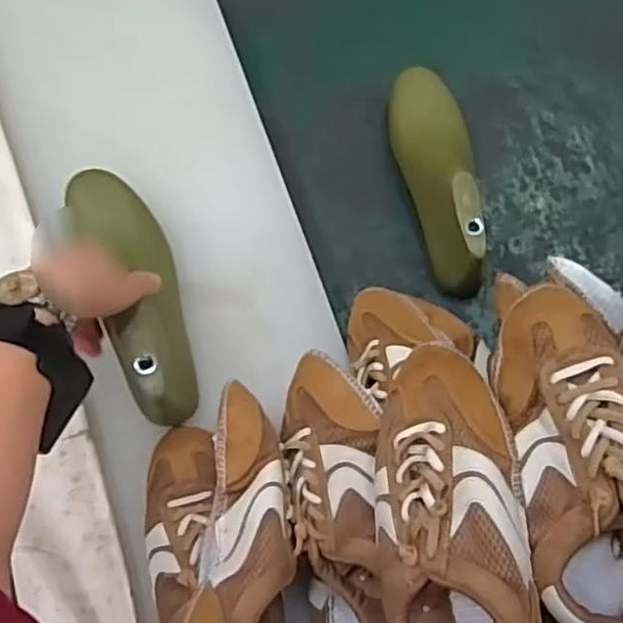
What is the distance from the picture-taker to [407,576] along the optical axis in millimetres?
377

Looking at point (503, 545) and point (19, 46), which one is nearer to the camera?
point (503, 545)

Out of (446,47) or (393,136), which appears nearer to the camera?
(393,136)

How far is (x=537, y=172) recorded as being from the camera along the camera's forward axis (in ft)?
2.338

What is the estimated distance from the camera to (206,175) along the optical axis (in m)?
0.657

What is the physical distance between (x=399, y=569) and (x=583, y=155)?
1.686 ft

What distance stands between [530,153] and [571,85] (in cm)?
10.2

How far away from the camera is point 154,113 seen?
0.690 m

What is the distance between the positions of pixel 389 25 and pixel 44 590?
667 millimetres

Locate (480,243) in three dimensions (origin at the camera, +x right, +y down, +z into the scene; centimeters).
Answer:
(15.1, -5.7, 60.4)

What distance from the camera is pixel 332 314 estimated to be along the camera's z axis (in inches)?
24.05

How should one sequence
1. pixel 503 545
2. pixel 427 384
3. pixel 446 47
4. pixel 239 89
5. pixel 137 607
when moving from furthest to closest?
pixel 446 47 → pixel 239 89 → pixel 137 607 → pixel 427 384 → pixel 503 545

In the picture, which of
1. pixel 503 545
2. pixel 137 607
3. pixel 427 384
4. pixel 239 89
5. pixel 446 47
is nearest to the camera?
pixel 503 545

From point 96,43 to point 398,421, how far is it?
51.0 centimetres

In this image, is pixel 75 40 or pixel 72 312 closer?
pixel 72 312

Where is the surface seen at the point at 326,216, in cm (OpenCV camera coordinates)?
(1.7, -9.0, 69.2)

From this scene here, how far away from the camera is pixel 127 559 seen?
532 mm

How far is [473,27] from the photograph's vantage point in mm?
799

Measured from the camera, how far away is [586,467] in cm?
37.8

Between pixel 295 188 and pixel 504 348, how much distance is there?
328 millimetres

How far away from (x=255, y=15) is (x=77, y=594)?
23.41 inches

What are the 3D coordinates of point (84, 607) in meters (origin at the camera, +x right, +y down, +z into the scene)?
(-0.181, 0.237, 0.518)

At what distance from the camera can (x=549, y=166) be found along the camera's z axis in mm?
715
